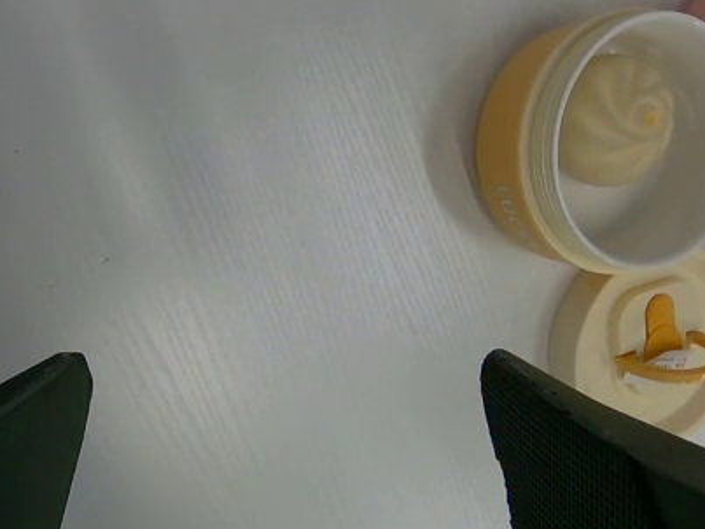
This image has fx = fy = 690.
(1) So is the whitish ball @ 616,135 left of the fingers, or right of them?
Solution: Right.
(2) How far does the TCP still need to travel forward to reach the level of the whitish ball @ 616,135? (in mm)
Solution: Approximately 157 mm.
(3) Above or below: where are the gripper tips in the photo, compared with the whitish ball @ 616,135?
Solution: Below.
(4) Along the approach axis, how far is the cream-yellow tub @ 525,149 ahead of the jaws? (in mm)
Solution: Approximately 147 mm.
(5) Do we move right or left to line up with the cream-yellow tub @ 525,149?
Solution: Right.
